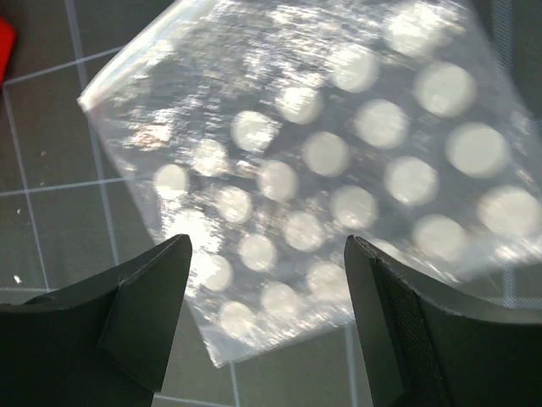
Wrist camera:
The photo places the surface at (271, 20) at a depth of 23 centimeters.
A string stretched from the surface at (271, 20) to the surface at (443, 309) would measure 22 centimeters.
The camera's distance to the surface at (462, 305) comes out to 8 centimeters.
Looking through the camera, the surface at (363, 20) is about 21 centimeters away.
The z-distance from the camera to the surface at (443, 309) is 7 centimeters.
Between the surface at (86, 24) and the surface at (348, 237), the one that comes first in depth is the surface at (348, 237).
